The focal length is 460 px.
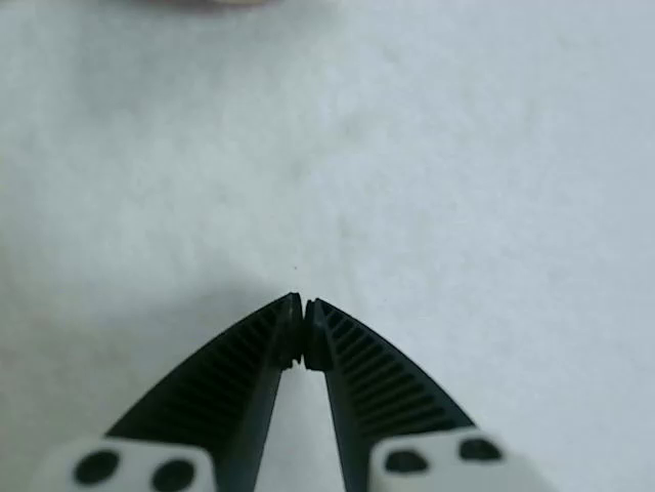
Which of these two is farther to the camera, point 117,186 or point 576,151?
point 576,151

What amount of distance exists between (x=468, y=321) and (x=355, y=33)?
0.096m

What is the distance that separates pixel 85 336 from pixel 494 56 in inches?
5.87

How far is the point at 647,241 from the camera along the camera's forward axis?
0.521 feet

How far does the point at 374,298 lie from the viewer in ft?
0.464

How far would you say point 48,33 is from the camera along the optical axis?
12.8 cm

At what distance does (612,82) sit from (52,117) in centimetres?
17.6

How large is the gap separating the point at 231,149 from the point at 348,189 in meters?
0.036

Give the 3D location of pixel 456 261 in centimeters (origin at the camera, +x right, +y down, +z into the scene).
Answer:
(4.3, 0.7, 14.7)

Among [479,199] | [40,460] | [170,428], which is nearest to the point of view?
[170,428]

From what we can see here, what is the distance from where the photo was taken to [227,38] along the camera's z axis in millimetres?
136

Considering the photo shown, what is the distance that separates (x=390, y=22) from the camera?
5.71 inches

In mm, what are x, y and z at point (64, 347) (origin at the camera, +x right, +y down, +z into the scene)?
(-69, 29, 126)

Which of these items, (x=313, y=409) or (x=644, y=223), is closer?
(x=313, y=409)

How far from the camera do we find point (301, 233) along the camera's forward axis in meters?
0.138

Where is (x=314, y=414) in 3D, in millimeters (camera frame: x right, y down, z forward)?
(-2, 51, 136)

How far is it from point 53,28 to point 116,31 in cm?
1.6

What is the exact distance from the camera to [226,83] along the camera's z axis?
0.136 metres

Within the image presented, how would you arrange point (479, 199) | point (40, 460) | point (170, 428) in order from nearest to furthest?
point (170, 428), point (40, 460), point (479, 199)

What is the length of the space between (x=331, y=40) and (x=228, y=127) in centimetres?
4.1

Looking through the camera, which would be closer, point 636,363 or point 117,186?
point 117,186

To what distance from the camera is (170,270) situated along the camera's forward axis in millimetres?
131

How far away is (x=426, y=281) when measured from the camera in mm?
145
